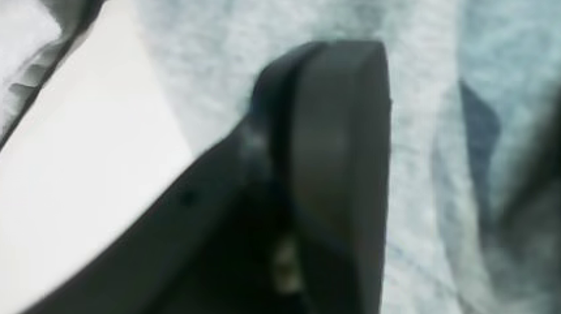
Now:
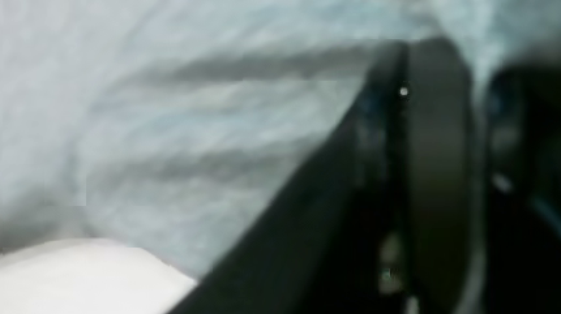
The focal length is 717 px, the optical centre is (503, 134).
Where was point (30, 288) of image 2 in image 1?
out of view
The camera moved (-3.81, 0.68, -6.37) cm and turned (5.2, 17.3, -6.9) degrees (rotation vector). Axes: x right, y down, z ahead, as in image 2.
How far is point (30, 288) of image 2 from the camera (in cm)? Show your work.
In image 1: out of view, so can't triangulate
Depth ≈ 21.7 cm
